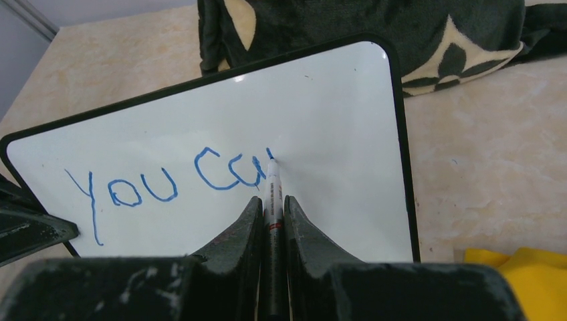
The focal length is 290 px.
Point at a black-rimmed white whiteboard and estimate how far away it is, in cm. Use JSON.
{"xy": [144, 168], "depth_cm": 21.9}
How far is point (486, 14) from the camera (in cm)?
27.7
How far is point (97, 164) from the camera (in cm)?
22.1
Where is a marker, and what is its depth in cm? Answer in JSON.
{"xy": [274, 300], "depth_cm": 8.2}
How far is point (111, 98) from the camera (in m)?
0.51
